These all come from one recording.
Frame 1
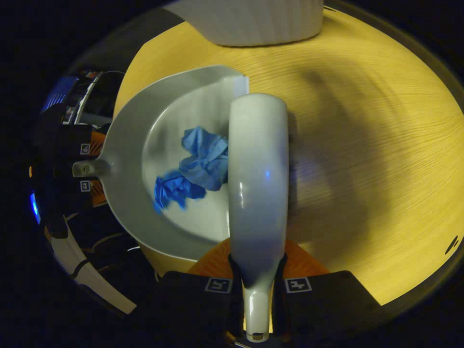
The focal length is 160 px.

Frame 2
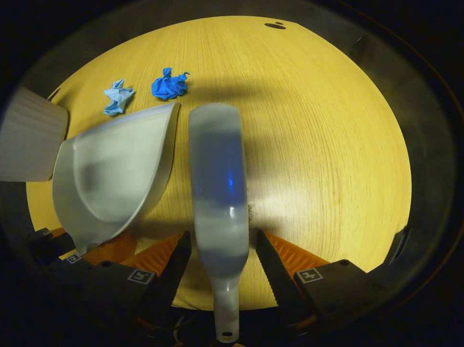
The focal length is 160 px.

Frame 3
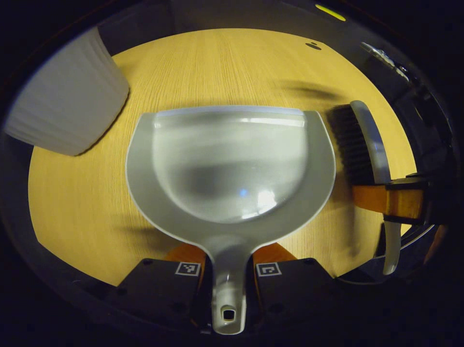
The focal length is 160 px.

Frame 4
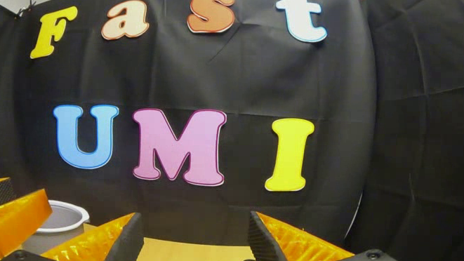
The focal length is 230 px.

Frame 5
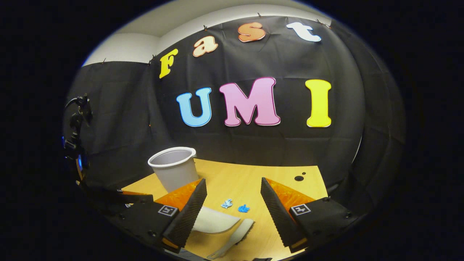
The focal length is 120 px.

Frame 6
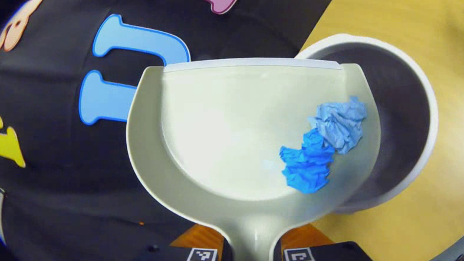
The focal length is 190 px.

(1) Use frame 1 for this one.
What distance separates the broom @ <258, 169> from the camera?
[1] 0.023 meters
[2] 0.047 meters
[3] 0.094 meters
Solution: [3] 0.094 meters
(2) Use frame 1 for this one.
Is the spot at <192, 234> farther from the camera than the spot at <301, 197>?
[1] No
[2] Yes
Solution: [2] Yes
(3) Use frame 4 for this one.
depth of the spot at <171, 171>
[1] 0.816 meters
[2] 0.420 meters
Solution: [1] 0.816 meters
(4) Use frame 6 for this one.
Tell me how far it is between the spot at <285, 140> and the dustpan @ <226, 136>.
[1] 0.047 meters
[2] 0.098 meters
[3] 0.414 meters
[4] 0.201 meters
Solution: [1] 0.047 meters
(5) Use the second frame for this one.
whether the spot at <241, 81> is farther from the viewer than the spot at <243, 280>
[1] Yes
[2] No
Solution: [1] Yes
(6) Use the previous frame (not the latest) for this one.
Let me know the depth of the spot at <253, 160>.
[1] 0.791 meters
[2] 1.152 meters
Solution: [1] 0.791 meters
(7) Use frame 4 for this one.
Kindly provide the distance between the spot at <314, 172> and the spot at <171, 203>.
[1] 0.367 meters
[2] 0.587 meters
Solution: [2] 0.587 meters
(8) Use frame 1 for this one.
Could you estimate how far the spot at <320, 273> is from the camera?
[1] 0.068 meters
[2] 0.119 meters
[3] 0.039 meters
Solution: [1] 0.068 meters
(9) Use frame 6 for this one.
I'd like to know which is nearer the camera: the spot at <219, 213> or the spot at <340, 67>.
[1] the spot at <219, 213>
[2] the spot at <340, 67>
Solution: [1] the spot at <219, 213>
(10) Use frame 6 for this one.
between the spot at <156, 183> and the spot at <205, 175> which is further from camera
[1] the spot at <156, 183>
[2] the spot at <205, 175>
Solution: [2] the spot at <205, 175>
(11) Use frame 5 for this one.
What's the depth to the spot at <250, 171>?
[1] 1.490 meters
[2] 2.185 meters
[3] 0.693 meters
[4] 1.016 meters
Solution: [3] 0.693 meters
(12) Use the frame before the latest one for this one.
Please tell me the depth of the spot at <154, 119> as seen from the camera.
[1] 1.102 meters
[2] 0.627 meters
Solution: [1] 1.102 meters
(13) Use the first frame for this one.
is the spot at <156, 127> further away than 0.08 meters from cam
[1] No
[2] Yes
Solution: [2] Yes
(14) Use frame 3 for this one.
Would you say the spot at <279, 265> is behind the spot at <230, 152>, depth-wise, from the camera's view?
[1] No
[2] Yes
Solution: [1] No
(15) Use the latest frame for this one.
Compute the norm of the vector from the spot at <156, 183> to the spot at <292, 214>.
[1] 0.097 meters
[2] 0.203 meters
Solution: [1] 0.097 meters
